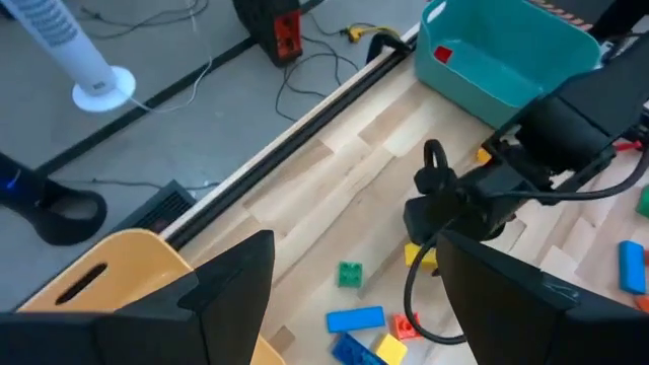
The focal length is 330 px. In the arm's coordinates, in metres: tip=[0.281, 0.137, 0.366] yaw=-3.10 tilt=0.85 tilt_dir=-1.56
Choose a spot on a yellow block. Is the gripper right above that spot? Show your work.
Yellow block: pixel (392, 348)
Going straight down, the gripper lands at: (324, 336)
Error right in the image ≈ 0.083 m
Error up in the image ≈ -0.016 m
Image right, in the arm's axes = (cos(yaw), sin(yaw)) = (cos(-3.10), sin(-3.10)) = (-0.999, -0.042)
Image up, in the arm's axes = (-sin(yaw), cos(yaw)) = (0.042, -0.999)
Move = error right × image right + error up × image up = 0.083 × (-0.999, -0.042) + (-0.016) × (0.042, -0.999) = (-0.084, 0.012) m
New position = tip + move = (0.281, 0.137) + (-0.084, 0.012) = (0.197, 0.149) m
Distance to move = √((-0.084)² + 0.012²) = 0.085 m
Lined up (within 0.02 m)? 0.085 ≥ 0.02, so no
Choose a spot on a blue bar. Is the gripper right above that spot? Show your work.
Blue bar: pixel (361, 318)
Going straight down, the gripper lands at: (324, 336)
Error right in the image ≈ 0.048 m
Error up in the image ≈ 0.019 m
Image right, in the arm's axes = (cos(yaw), sin(yaw)) = (cos(-3.10), sin(-3.10)) = (-0.999, -0.042)
Image up, in the arm's axes = (-sin(yaw), cos(yaw)) = (0.042, -0.999)
Move = error right × image right + error up × image up = 0.048 × (-0.999, -0.042) + 0.019 × (0.042, -0.999) = (-0.047, -0.021) m
New position = tip + move = (0.281, 0.137) + (-0.047, -0.021) = (0.234, 0.116) m
Distance to move = √((-0.047)² + (-0.021)²) = 0.051 m
Lined up (within 0.02 m)? 0.051 ≥ 0.02, so no
